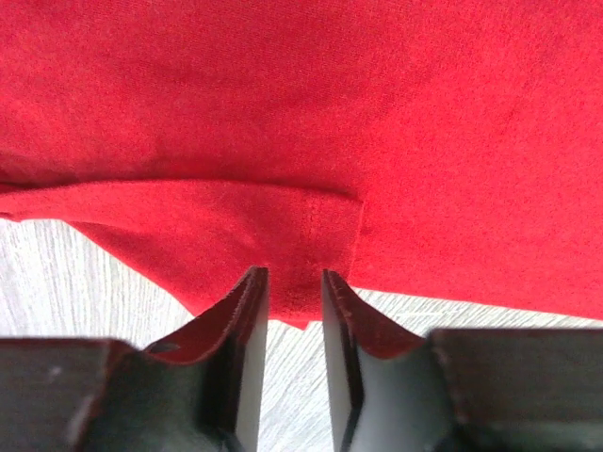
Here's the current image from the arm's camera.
Tell me the sideways offset of the cloth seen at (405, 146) relative to the end effector. I need it in inches. Return JSON. Use signs: + is right. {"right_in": 1.7}
The cloth — how far ahead of the fingertips along the approach axis? I need it in inches. Return JSON. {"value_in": 1.2}
